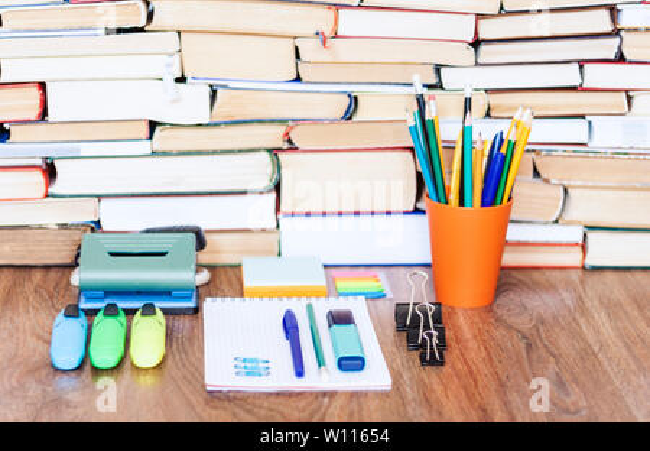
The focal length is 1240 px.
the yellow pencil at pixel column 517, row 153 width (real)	0.3 inches
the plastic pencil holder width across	2.6 inches
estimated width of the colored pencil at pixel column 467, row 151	0.3 inches
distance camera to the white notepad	42.8 inches
